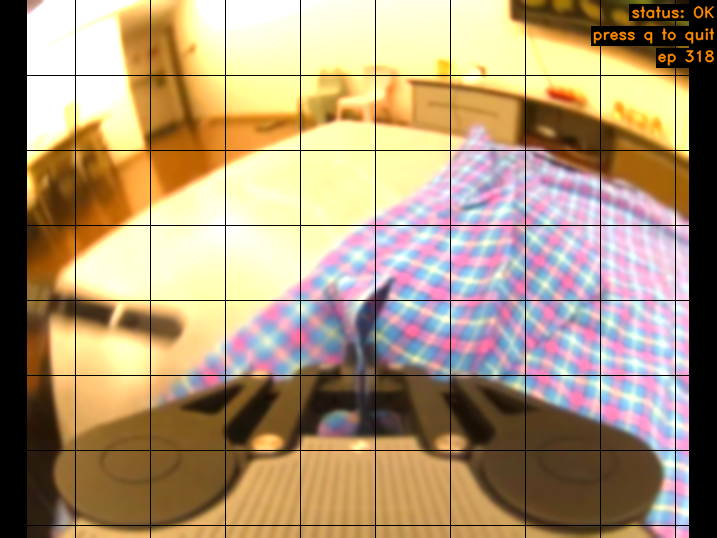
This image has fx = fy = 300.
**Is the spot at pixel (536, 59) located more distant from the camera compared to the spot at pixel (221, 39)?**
no

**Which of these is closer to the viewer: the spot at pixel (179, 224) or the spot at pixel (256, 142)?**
the spot at pixel (179, 224)

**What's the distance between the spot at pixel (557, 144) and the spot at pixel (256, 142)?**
7.4 ft

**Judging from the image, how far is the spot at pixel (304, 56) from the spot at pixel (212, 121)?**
6.9 ft

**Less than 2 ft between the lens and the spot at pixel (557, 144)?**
no

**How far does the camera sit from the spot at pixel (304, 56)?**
6.9 ft

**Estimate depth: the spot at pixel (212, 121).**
11.6 ft

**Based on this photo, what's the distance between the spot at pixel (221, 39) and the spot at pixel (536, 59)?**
11.0 ft

